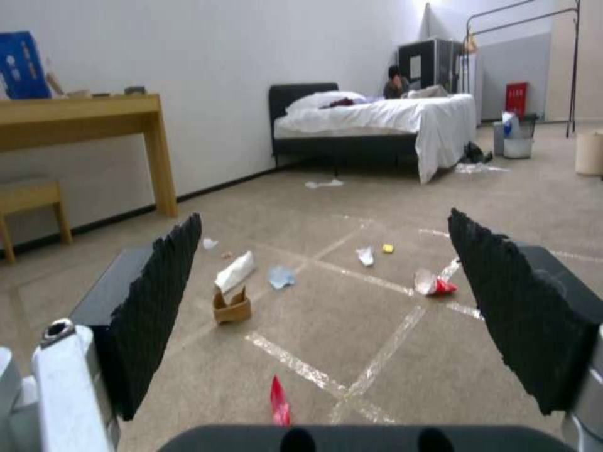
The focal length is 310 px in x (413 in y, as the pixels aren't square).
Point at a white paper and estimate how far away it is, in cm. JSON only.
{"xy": [244, 265], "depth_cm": 147.9}
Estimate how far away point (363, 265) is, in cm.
143.0
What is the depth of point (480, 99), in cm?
572.4
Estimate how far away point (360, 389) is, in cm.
81.8
